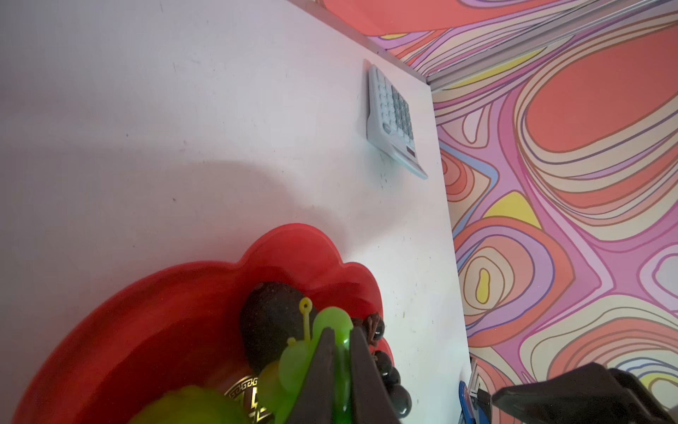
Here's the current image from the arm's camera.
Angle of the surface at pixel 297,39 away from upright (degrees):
90
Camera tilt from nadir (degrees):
50
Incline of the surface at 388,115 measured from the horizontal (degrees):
6
